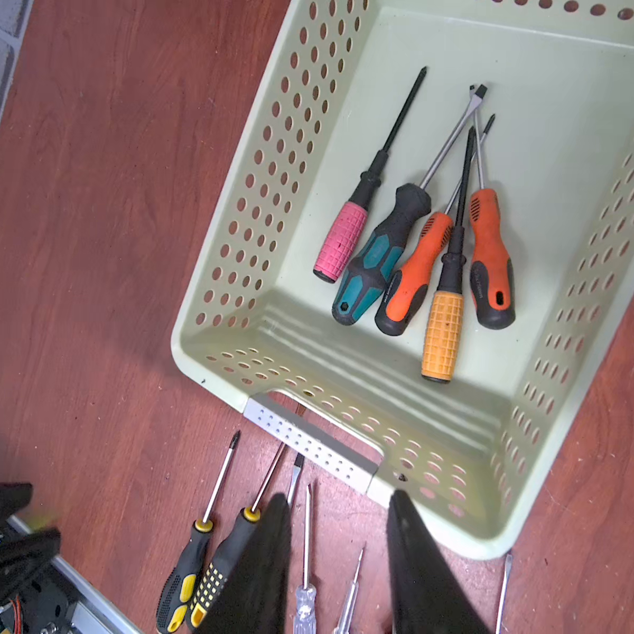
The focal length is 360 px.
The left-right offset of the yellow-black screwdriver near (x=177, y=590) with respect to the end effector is 13.7 centimetres to the left.
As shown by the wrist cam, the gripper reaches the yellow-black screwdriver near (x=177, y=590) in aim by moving down.
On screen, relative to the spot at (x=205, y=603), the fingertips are higher.
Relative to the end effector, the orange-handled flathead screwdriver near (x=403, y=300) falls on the right.
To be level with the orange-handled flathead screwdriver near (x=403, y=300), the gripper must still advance 15.0 centimetres.
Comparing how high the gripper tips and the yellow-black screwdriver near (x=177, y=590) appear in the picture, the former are higher.
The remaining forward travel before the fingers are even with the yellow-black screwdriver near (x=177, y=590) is 10.0 centimetres.
